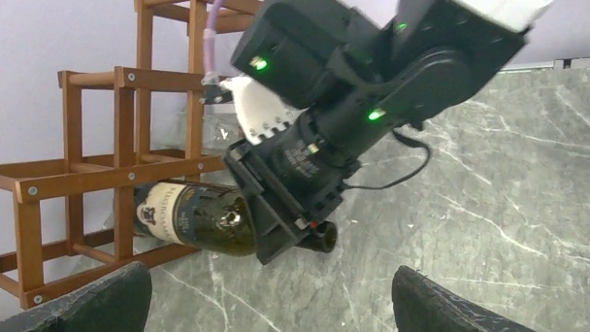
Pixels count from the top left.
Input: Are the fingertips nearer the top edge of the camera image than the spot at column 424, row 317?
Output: yes
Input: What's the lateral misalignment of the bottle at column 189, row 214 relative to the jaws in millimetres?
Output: left by 100 millimeters
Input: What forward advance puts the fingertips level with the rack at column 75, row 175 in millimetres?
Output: ~208 millimeters
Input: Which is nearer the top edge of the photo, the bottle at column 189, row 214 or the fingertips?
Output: the bottle at column 189, row 214
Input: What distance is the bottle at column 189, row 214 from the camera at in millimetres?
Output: ~450 millimeters
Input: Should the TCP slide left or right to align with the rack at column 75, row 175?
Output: left
